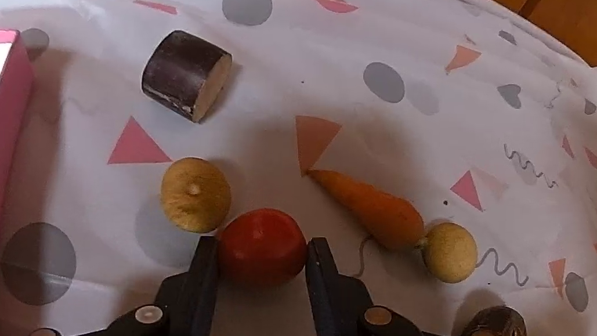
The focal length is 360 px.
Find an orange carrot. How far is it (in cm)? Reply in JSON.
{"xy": [372, 207], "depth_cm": 14.6}
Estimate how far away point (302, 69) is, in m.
0.200
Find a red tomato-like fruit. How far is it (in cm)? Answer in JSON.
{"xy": [261, 242], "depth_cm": 10.9}
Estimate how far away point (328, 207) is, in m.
0.154
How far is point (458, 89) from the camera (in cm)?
23.5
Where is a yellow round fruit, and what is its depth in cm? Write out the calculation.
Position in the image: (196, 194)
Endpoints: (188, 232), (203, 159)
Span in the image = √((203 - 188)² + (232 - 159)²) = 75 px
True span ≈ 2.6 cm
Distance from the camera = focal length × true span / span in the image = 360 × 2.6 / 75 = 12.5 cm
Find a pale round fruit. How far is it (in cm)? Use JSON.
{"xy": [451, 252], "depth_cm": 13.6}
